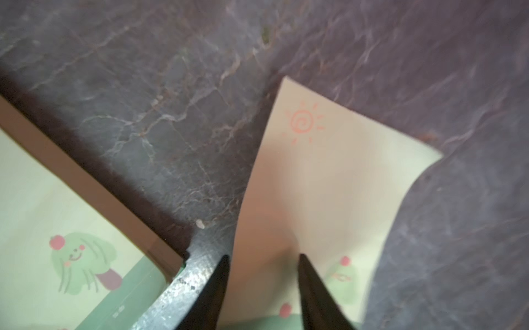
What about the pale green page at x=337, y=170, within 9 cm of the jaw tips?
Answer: Yes.
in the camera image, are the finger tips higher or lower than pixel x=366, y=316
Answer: Higher.
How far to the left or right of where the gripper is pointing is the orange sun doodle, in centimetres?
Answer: Right: 2.2 cm.
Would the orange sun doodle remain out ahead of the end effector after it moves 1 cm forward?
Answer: Yes.
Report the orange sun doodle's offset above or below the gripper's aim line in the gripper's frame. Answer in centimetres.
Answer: Up: 6.0 cm.
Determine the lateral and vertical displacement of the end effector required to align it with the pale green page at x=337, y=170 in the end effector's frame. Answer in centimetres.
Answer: Right: 4.0 cm, up: 3.9 cm.
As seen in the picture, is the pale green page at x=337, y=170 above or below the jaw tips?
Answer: Above.
